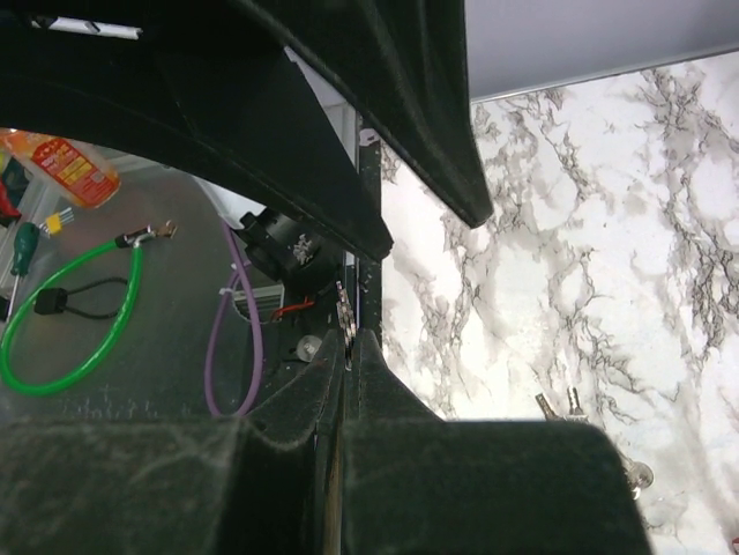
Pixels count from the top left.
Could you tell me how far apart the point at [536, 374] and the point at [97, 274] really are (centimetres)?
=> 58 centimetres
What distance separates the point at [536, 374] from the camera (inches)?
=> 16 inches
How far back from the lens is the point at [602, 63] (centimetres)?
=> 60 centimetres
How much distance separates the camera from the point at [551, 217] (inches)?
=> 19 inches
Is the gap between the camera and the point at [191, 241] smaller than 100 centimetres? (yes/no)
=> yes
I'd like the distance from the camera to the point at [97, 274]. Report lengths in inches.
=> 24 inches
